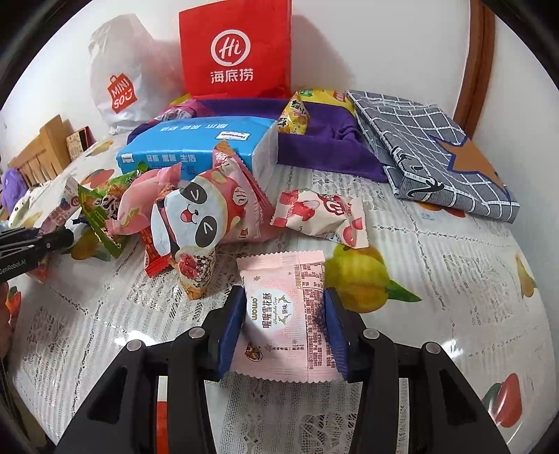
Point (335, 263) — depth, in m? That's 0.147 meters.
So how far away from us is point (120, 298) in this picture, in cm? I'd say 11.4 centimeters.
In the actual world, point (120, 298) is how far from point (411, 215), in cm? I get 26.1 centimeters.
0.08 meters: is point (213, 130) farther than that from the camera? yes
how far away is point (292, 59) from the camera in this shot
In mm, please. About 373 millimeters from the camera.
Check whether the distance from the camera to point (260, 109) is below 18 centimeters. no
